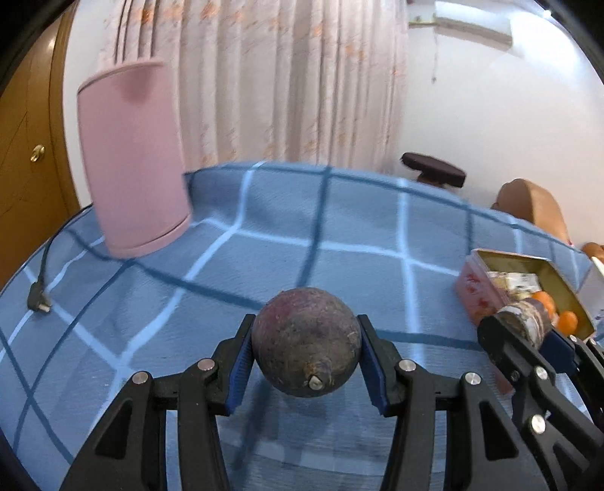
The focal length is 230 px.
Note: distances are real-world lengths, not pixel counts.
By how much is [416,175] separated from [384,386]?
263.6cm

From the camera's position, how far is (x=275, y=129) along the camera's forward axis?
107.3 centimetres

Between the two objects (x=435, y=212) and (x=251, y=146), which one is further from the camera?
(x=251, y=146)

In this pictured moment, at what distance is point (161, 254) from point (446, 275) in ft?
1.081

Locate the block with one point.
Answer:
[527, 315]

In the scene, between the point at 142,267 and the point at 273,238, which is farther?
the point at 273,238

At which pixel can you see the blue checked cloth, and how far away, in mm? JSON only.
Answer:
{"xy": [264, 242], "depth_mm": 266}

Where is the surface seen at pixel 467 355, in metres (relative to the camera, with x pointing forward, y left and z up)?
(0.150, -0.140, -0.082)

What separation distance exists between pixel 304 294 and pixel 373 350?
0.121 feet

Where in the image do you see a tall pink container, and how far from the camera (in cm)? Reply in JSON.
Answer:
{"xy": [132, 162], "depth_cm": 17.9}

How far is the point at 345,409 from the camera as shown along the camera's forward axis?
0.409 ft

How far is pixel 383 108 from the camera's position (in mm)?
1660

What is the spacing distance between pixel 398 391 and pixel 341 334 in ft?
0.101

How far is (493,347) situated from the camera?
78 mm

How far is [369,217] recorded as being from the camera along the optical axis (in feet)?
0.909

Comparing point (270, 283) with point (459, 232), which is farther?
point (459, 232)

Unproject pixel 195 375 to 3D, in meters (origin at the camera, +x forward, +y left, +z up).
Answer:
(0.067, 0.038, -0.040)

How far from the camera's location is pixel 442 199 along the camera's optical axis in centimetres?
27.4

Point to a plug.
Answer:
(38, 302)

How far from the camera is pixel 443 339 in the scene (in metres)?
0.165

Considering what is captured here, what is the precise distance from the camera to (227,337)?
163 millimetres
